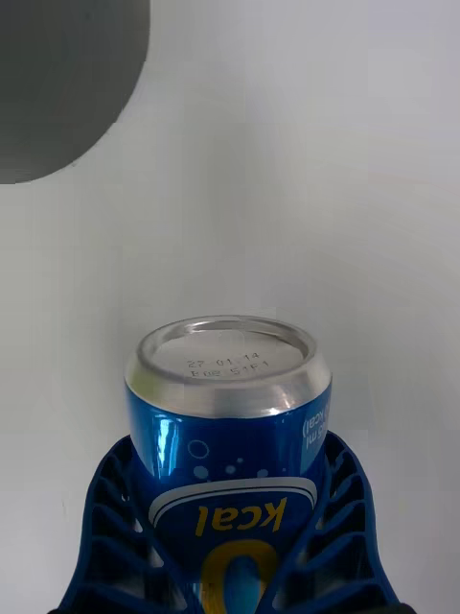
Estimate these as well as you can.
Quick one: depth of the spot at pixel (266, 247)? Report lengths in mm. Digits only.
170
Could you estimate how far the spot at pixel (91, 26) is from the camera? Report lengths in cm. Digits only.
14.7
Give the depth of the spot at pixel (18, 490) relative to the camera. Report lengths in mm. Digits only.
190
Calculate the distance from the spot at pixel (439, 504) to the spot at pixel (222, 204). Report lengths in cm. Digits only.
16.1
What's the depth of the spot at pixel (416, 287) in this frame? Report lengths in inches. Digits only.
6.3
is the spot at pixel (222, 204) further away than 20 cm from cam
no
